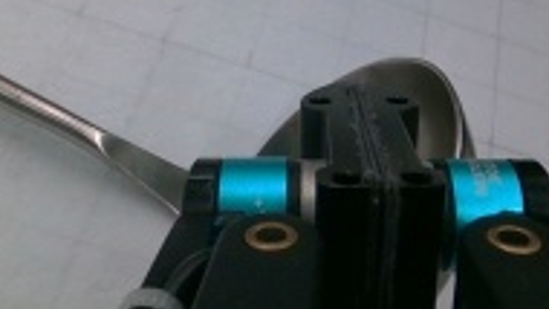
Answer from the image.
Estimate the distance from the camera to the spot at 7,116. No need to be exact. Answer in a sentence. The distance between the lens and the spot at 7,116 is 15 centimeters.
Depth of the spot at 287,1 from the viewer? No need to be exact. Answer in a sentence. The spot at 287,1 sits 19 centimeters from the camera.
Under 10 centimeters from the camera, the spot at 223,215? Yes
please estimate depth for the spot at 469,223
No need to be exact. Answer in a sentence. By my estimate, the spot at 469,223 is 7 centimeters from the camera.
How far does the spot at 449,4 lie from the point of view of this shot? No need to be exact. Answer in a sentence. Along the camera's viewing axis, the spot at 449,4 is 20 centimeters out.
